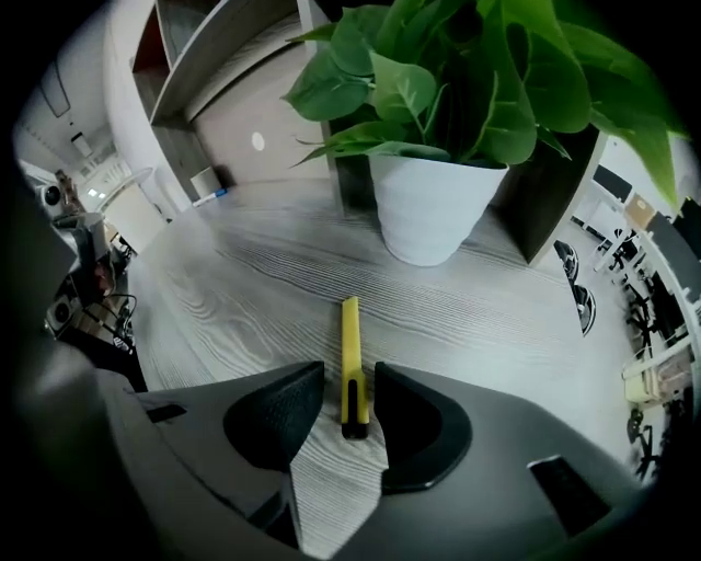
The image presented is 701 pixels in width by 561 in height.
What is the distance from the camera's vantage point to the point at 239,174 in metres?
0.42

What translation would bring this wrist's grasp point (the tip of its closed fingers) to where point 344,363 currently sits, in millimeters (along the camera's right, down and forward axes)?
(3, 1, -6)

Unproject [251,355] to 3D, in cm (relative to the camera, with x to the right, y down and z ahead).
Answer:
(-7.9, 6.1, 11.5)

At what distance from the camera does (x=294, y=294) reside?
5.80 inches

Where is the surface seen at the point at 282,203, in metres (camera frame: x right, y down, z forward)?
(-0.125, -0.140, 0.276)

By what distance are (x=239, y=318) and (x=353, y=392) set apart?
0.400ft

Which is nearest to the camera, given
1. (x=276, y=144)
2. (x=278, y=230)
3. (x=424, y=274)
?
(x=424, y=274)

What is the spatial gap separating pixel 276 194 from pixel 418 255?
31.9 cm

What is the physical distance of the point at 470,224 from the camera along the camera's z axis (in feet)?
0.34

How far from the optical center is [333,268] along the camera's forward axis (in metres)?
0.16

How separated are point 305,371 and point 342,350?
0.097ft

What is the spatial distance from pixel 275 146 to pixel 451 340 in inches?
18.79

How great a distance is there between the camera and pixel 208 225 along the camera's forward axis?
0.29m

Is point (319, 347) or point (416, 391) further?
point (319, 347)

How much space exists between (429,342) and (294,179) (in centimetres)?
42.9

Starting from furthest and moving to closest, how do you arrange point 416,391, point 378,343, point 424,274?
point 424,274 > point 378,343 > point 416,391

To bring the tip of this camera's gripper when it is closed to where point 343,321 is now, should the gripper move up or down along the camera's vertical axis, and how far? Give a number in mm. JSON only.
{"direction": "up", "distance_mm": 22}

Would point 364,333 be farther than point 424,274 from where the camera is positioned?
No

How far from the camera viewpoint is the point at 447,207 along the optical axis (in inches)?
3.50

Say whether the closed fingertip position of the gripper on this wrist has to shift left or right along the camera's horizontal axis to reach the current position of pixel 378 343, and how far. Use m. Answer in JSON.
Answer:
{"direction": "right", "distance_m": 0.027}

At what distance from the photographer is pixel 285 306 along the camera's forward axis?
0.461ft

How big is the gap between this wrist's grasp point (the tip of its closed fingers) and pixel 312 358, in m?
0.02

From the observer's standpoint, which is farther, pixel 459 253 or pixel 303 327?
pixel 459 253

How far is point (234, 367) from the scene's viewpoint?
0.11 meters

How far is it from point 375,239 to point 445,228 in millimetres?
86

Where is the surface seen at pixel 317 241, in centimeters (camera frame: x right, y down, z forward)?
(-3.9, -4.5, 19.0)

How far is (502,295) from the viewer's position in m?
0.12
